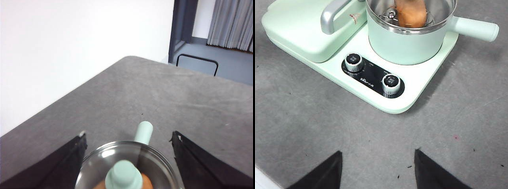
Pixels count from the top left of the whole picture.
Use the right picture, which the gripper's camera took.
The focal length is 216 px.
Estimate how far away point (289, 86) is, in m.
0.468
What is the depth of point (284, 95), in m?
0.457
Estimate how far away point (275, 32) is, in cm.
42.4
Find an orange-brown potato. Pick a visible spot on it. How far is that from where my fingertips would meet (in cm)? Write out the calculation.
Where the fingertips would meet: at (379, 157), depth ≈ 12.3 cm
Orange-brown potato: at (412, 13), depth ≈ 37.3 cm
Ahead = object depth − fingertip depth = 37.3 − 12.3 = 25.0 cm
Right of the fingertips ≈ 5.9 cm
Down from the fingertips ≈ -18.9 cm
Distance = √(ahead² + right² + down²) = √(25.0² + 5.9² + (-18.9)²) = 31.9 cm
